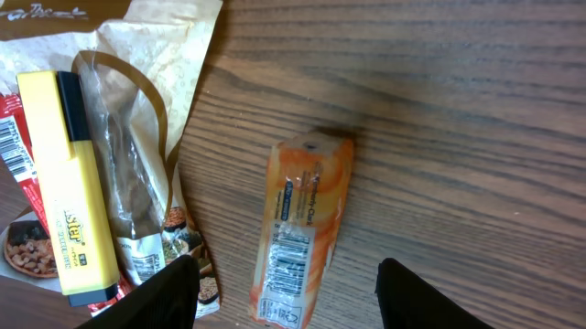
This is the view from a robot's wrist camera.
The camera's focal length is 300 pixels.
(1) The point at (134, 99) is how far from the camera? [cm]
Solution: 15.0 centimeters
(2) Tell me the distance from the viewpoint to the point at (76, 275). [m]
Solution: 0.145 meters
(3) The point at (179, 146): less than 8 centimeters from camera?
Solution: no
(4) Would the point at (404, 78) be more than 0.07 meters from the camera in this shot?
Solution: yes
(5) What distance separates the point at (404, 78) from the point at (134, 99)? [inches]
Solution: 5.2 inches
